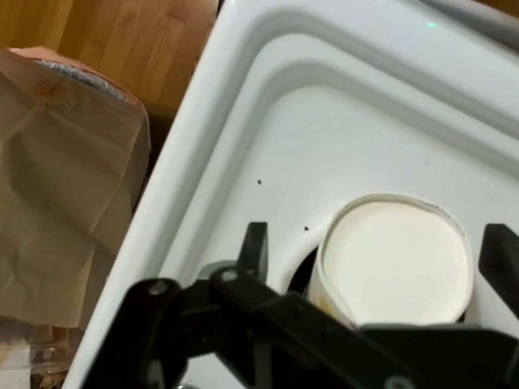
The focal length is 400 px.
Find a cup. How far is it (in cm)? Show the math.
Position in the image: (394, 265)
Endpoints: (315, 259), (472, 259)
Span in the image = 472 - 315 = 157 px
True span: about 6.0 cm
Depth = focal length * true span / span in the image = 400 * 6.0 / 157 = 15.3 cm
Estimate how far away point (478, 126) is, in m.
0.191
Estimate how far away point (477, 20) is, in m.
0.310
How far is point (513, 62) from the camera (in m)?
0.180
